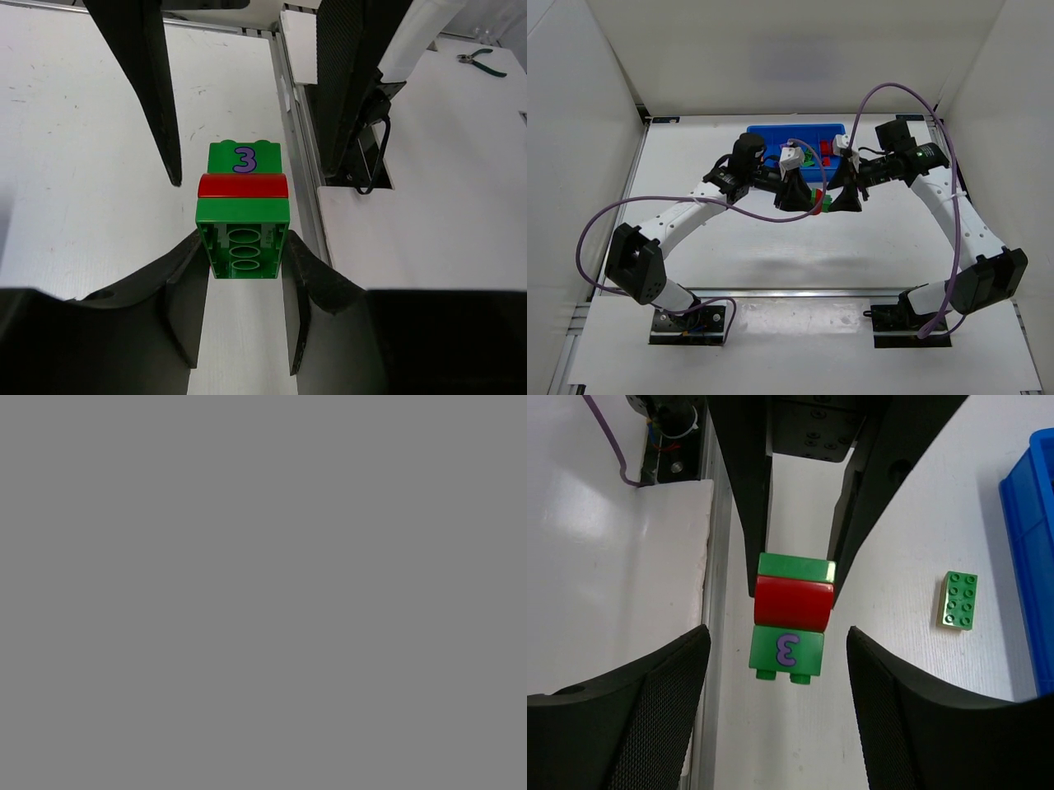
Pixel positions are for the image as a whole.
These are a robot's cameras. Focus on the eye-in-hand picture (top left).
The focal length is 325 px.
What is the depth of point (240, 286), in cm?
38.4
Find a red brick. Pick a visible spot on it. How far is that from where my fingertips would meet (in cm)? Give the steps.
Where the fingertips would meet: at (245, 236), depth ≈ 14.9 cm
Red brick: at (242, 186), depth ≈ 11.8 cm
Ahead = object depth - fingertip depth = 11.8 - 14.9 = -3.1 cm
Right of the fingertips ≈ 0.0 cm
Down from the fingertips ≈ -2.2 cm
Distance = sqrt(ahead^2 + right^2 + down^2) = sqrt((-3.1)^2 + 0.0^2 + (-2.2)^2) = 3.8 cm
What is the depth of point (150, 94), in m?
0.109
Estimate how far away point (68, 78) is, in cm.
45.8
